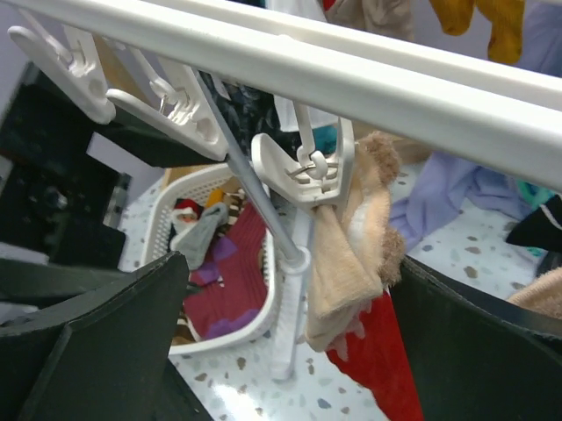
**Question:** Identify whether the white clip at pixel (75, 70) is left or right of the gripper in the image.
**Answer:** The answer is left.

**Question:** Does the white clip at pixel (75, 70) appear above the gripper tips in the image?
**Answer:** Yes.

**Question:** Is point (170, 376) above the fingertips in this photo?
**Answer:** No.

